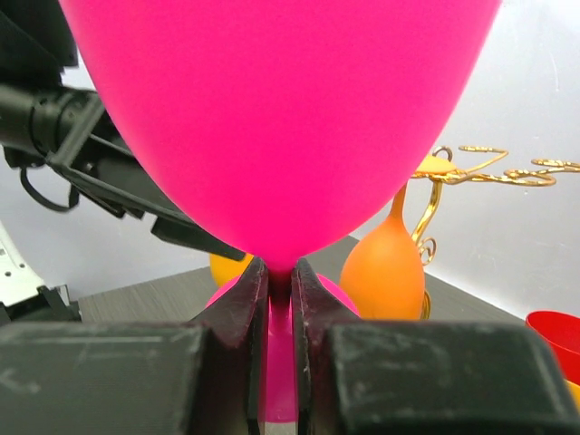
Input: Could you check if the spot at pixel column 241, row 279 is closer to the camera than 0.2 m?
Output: yes
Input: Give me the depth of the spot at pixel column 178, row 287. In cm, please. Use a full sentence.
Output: The distance from the camera to the spot at pixel column 178, row 287 is 73.8 cm.
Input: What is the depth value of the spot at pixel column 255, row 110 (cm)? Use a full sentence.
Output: The depth of the spot at pixel column 255, row 110 is 6.2 cm.
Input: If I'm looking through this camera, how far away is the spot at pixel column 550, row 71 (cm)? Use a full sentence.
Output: The estimated depth of the spot at pixel column 550, row 71 from the camera is 59.8 cm.
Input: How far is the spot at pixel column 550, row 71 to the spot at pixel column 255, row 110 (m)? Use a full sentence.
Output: The estimated distance from the spot at pixel column 255, row 110 to the spot at pixel column 550, row 71 is 0.741 m.
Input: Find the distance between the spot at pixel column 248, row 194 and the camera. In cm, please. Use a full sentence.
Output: The spot at pixel column 248, row 194 sits 7.7 cm from the camera.
